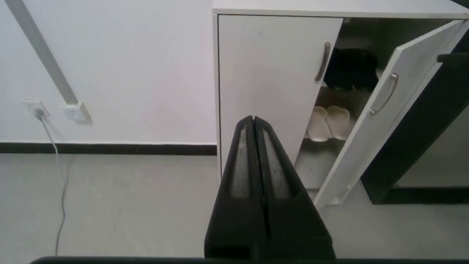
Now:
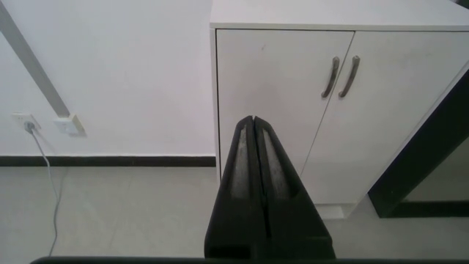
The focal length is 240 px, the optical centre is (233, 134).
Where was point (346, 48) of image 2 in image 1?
[336, 33]
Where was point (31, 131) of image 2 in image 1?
[41, 118]
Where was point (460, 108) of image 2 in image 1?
[445, 95]
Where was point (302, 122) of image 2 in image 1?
[297, 105]
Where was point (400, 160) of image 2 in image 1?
[391, 147]
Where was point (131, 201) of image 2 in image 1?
[135, 186]
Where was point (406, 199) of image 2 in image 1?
[397, 184]
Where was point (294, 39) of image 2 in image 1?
[289, 25]
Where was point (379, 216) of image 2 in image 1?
[373, 202]
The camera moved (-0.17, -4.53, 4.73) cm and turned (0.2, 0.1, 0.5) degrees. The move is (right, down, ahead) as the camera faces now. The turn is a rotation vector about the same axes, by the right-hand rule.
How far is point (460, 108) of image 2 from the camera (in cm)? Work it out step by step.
In image 1: (445, 95)
Lens distortion: small
Corrected for the turn = (445, 95) rotated by (-0.2, -0.1, -0.5) degrees = (444, 94)
Disparity in x = 444 - 460 = -16 px
Pixels from centre = 444 - 233 = 211 px
Depth = (focal length * move right - pixels from centre * move ahead) / disparity = (240 * (-0.17) - 211 * 4.73) / (-16) = (-40.8 - 998.03) / (-16) = -1038.83 / (-16) = 64.9 cm
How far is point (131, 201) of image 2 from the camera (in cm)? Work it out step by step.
In image 1: (135, 186)
Lens distortion: small
Corrected for the turn = (135, 186) rotated by (-0.2, -0.1, -0.5) degrees = (135, 188)
Disparity in y = 188 - 201 = -13 px
Pixels from centre = 188 - 134 = 54 px
Depth = (focal length * move down - pixels from centre * move ahead) / disparity = (240 * (-4.53) - 54 * 4.73) / (-13) = (-1087.2 - 255.42) / (-13) = -1342.62 / (-13) = 103.3 cm
